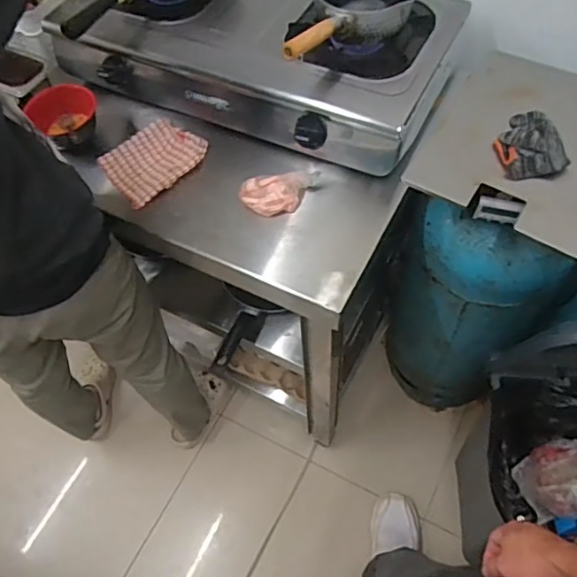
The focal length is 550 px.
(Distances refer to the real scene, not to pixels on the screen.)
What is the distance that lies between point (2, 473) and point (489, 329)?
128.2 centimetres

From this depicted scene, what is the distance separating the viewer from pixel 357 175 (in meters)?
0.919

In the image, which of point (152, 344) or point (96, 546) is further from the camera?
point (96, 546)

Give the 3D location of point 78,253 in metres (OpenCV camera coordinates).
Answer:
(-0.329, -0.055, 0.865)

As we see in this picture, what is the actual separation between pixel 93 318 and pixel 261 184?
1.194ft

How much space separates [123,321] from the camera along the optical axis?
100.6 centimetres

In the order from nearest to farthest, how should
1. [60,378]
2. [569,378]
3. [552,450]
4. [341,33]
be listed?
[341,33] → [569,378] → [552,450] → [60,378]

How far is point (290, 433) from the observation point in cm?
146.4

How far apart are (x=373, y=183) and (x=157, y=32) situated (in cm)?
47.2

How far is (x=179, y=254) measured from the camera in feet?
2.983

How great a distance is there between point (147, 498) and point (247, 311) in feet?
2.068

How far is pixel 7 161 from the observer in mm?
731

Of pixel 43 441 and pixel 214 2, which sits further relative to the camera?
pixel 43 441

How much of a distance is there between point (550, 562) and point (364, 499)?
2.848 feet

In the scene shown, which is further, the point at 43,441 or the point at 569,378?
the point at 43,441

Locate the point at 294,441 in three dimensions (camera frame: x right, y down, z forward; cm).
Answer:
(1.5, 40.2, 145.5)

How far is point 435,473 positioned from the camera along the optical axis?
1.443 m

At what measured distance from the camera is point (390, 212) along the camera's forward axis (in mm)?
935

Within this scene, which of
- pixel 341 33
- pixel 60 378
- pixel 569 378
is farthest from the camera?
pixel 60 378

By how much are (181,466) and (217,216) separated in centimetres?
82.4

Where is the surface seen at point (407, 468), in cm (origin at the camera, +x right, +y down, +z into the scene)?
(31.0, 47.0, 144.1)

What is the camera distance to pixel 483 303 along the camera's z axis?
959mm

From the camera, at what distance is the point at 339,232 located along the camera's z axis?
37.08 inches
